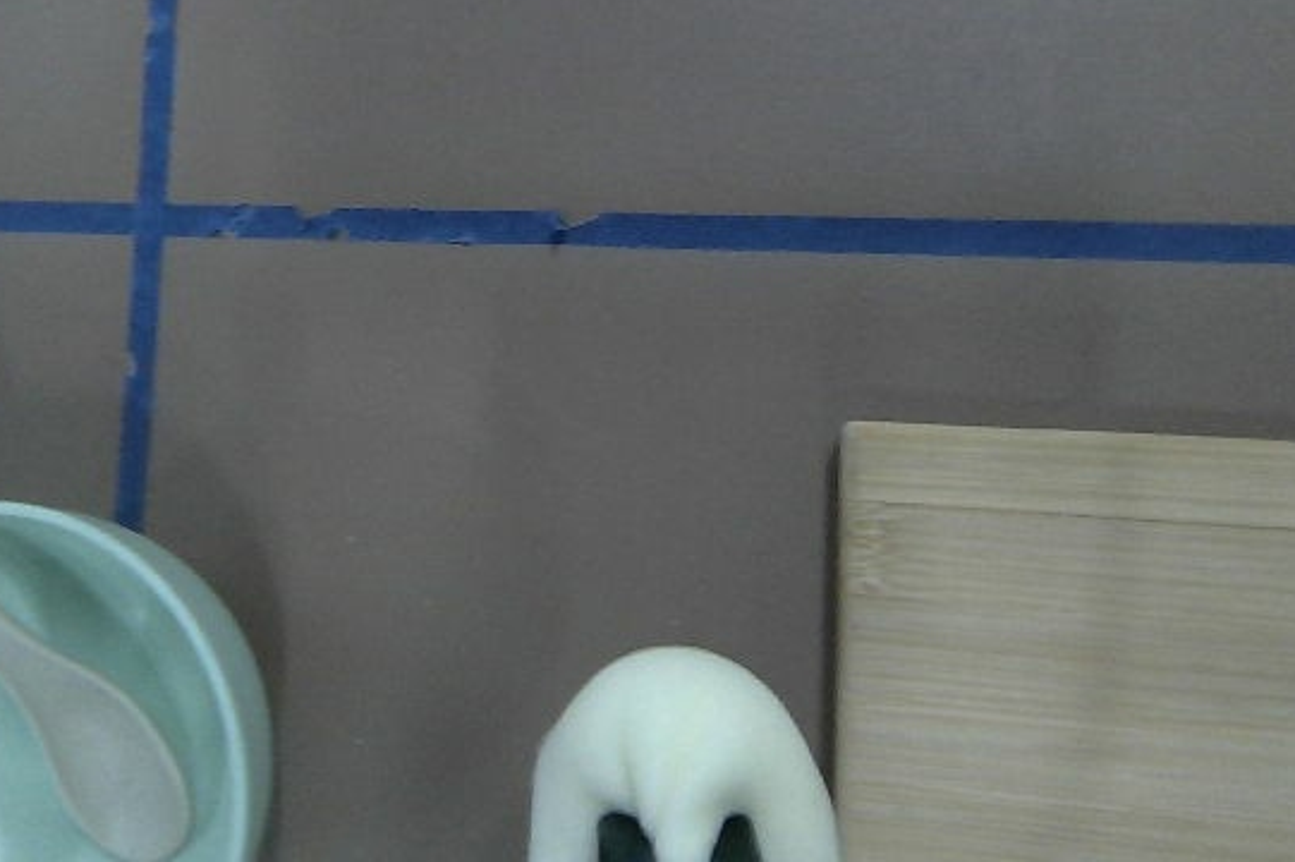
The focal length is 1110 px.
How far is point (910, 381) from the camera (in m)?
0.293
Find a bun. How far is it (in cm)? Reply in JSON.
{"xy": [681, 748], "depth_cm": 18.2}
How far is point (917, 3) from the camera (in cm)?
30.1
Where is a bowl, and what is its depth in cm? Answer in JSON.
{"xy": [226, 695], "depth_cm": 26.4}
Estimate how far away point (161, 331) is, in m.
0.335
